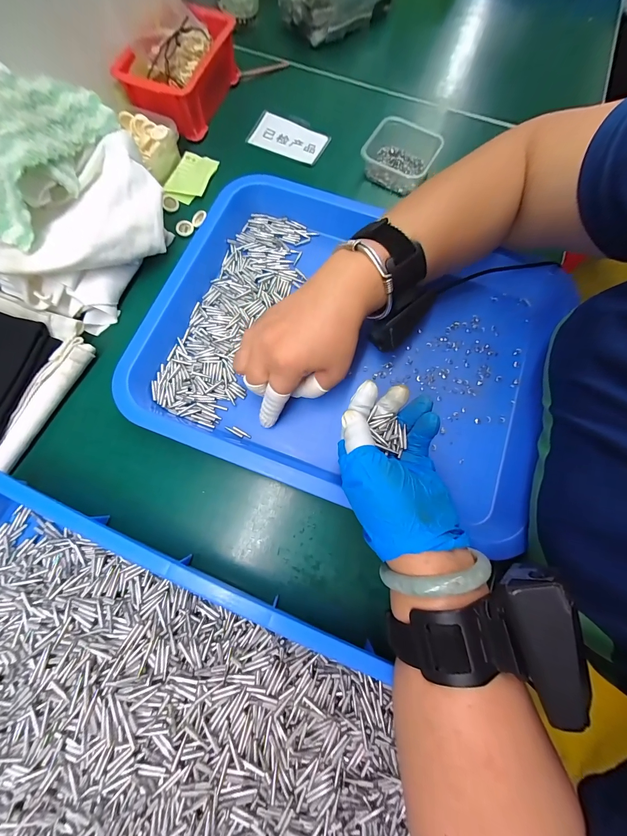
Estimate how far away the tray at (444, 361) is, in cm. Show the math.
Edges: (122, 355), (530, 495)
Real size: about 42.8 cm
Apparent size = sqrt((530 - 122)^2 + (495 - 355)^2) = 431 px
Focal length: about 310 px
Distance from the camera = focal length * real size / apparent size = 310 * 42.8 / 431 = 30.8 cm
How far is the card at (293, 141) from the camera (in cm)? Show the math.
Edges: (255, 126), (321, 153)
Real size: about 9.2 cm
Apparent size = sqrt((321 - 255)^2 + (153 - 126)^2) = 71 px
Distance from the camera = focal length * real size / apparent size = 310 * 9.2 / 71 = 40.2 cm
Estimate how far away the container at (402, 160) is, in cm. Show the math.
Edges: (415, 123), (381, 186)
Real size: about 8.7 cm
Apparent size = sqrt((415 - 381)^2 + (186 - 123)^2) = 72 px
Distance from the camera = focal length * real size / apparent size = 310 * 8.7 / 72 = 37.5 cm
